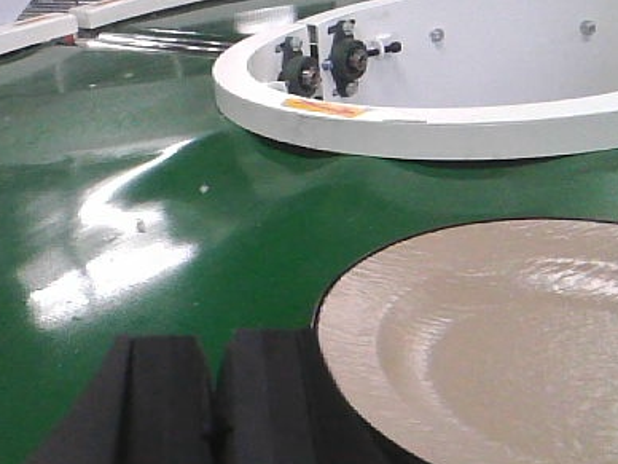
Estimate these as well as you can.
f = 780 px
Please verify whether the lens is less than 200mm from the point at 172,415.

Yep

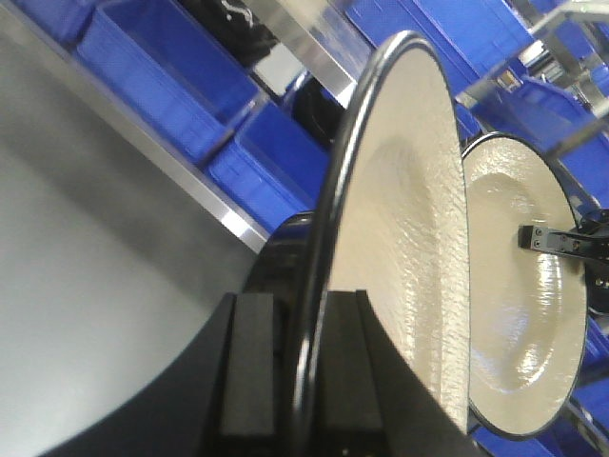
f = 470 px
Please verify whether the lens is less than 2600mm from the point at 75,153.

Yep

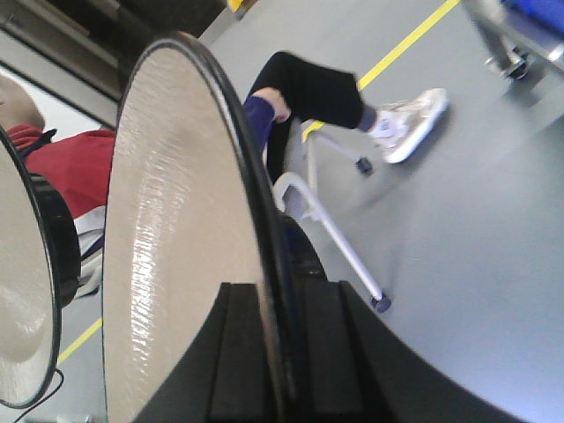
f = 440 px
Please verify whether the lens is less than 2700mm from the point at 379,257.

Yep

